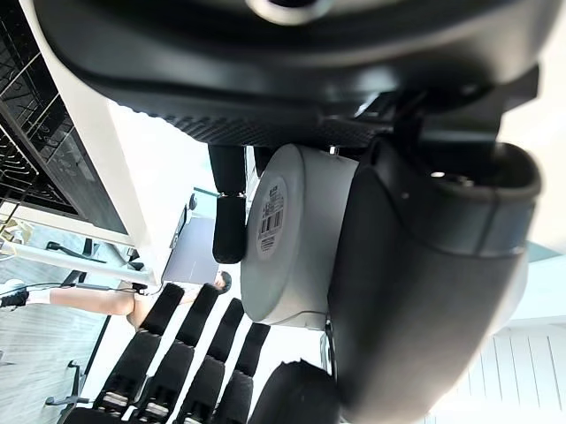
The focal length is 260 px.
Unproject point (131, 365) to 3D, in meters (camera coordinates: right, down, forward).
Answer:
(-0.090, 0.076, 0.144)

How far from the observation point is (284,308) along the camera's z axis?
8.0 centimetres

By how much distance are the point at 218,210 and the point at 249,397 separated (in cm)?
11.7

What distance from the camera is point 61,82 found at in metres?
0.21

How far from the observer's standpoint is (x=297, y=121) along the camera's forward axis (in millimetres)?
60

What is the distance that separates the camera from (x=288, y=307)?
0.260 ft

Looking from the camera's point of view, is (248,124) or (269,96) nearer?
(269,96)

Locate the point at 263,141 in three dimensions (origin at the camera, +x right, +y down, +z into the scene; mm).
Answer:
(-12, -31, 98)

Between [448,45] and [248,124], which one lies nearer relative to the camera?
[448,45]

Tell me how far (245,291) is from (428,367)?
7.6 centimetres

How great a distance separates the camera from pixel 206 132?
89mm

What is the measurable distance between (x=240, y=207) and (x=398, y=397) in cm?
10.2

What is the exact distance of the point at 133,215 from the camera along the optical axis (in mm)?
432

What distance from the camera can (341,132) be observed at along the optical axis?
0.272ft

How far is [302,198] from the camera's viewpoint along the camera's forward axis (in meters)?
0.08

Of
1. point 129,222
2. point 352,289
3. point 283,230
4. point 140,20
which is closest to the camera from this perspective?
point 140,20

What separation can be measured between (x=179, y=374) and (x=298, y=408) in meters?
0.10

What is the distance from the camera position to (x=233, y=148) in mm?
121

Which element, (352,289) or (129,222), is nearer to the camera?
(352,289)

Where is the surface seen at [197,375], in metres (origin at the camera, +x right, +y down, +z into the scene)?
(-0.057, 0.087, 0.154)

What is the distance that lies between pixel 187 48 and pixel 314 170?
1.84 inches

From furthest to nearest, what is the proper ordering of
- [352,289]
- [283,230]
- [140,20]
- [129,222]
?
[129,222] → [283,230] → [352,289] → [140,20]

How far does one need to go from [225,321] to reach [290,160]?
0.14 m
